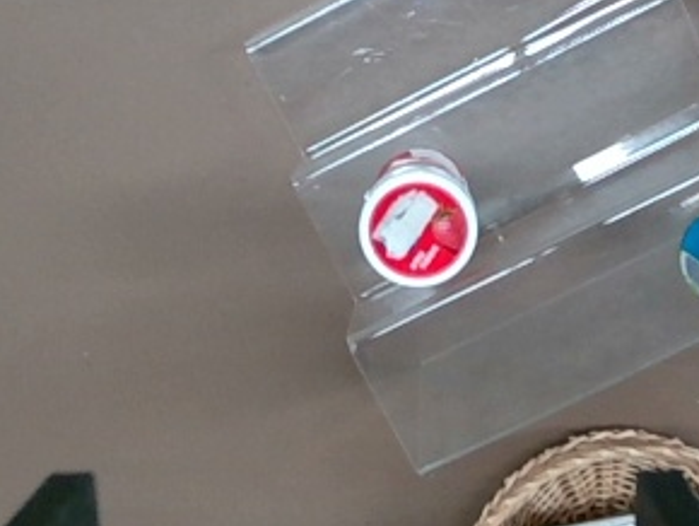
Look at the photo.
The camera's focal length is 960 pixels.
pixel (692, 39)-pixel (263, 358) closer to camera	pixel (692, 39)
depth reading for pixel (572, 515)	62.2 centimeters
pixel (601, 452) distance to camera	59.6 centimeters
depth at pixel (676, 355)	59.7 centimeters
